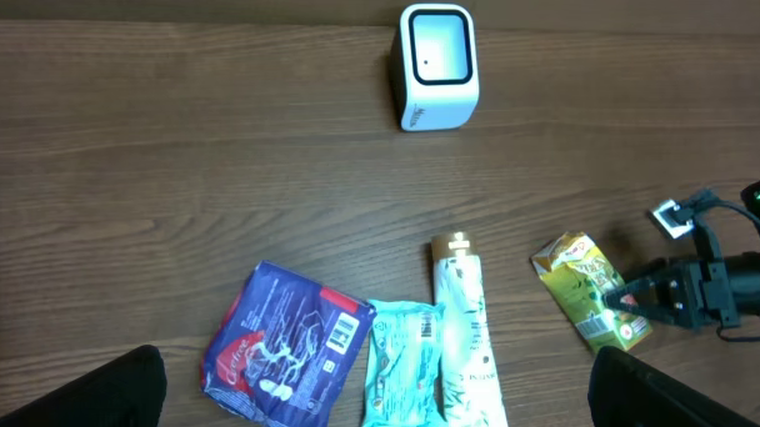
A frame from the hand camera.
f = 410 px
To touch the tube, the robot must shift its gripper 97 mm right, 234 mm down and 216 mm forward.
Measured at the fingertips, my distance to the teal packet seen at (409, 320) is 321 mm.
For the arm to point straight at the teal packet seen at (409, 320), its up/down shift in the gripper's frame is 192 mm down.
